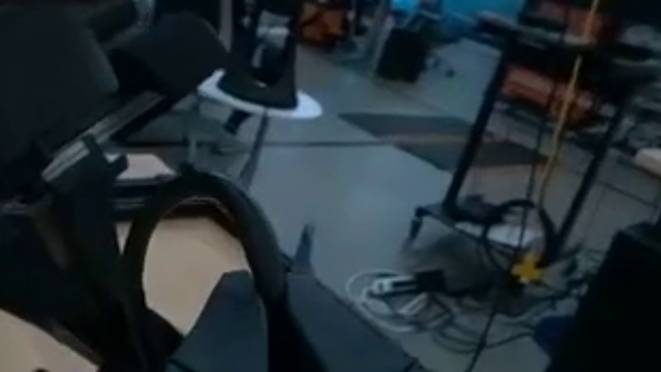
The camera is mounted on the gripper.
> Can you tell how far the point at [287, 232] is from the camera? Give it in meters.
2.850 meters
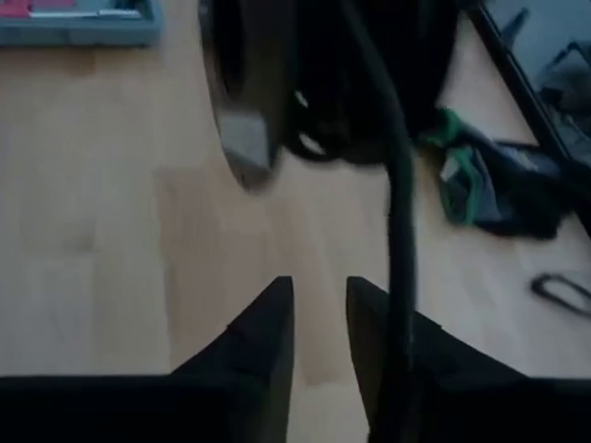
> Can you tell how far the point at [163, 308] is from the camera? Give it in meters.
0.264 meters
